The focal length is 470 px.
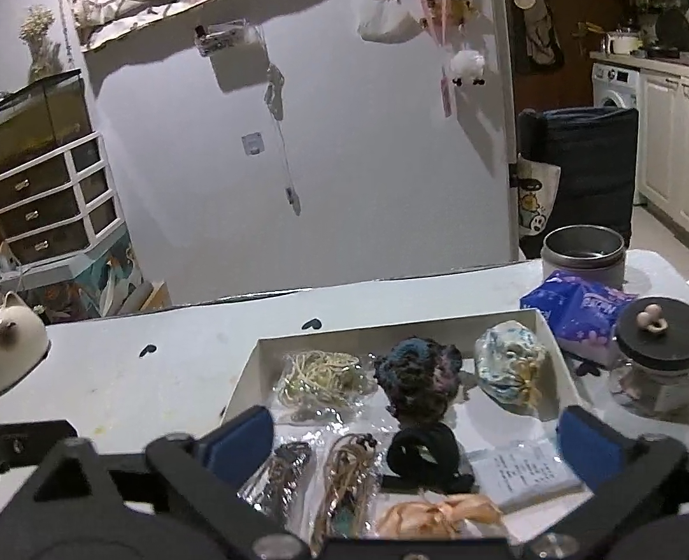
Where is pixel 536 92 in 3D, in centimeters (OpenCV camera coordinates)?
(130.0, -133.7, 293.9)

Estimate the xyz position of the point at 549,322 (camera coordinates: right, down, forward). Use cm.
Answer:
(22.2, 4.6, 48.0)

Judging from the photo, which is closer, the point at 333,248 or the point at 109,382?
the point at 109,382

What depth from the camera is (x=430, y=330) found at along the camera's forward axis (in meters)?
0.506

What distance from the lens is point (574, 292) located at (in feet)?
1.548

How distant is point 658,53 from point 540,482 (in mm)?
2706

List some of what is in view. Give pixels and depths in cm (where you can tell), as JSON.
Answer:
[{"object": "black-lidded glass jar", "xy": [659, 362]}, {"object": "cat-shaped ceramic pot", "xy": [6, 346]}, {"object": "black tie", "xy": [426, 454]}, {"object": "pale patterned scrunchie", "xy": [509, 362], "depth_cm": 42.0}, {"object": "dark blue scrunchie", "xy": [420, 371], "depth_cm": 43.1}, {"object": "shallow white box", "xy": [248, 368], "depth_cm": 50.6}]

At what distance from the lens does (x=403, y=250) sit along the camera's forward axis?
134.1 cm

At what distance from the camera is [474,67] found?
1.030m

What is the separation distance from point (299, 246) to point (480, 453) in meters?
1.045

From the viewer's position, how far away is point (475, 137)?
117.2 centimetres

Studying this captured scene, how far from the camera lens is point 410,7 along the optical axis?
101.9 cm

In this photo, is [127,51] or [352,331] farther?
[127,51]

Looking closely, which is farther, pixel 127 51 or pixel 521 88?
pixel 521 88

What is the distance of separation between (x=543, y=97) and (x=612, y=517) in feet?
11.302

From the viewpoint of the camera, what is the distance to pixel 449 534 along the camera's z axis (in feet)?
0.966

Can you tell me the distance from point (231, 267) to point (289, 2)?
0.780 m

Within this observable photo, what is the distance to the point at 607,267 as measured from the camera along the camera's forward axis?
1.712 feet
